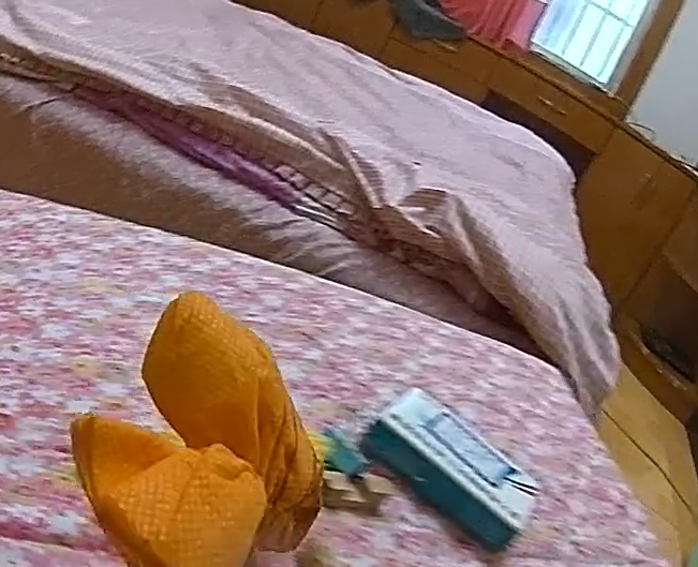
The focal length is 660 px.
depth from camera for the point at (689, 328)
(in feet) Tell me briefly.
The point at (689, 328) is at a depth of 8.4 ft.

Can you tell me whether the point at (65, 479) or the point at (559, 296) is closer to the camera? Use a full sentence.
Between the point at (65, 479) and the point at (559, 296), the one closer to the camera is the point at (65, 479).

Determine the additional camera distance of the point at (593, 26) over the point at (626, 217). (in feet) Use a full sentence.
With the point at (626, 217) set to zero depth, the point at (593, 26) sits at 1.5 ft.

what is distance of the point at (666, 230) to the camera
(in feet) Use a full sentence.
Along the camera's viewing axis, the point at (666, 230) is 8.7 ft out.

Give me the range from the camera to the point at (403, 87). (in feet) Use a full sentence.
The range from the camera to the point at (403, 87) is 6.6 ft.

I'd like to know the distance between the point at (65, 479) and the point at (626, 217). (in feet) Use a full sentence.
Measured point to point, the point at (65, 479) and the point at (626, 217) are 9.7 ft apart.

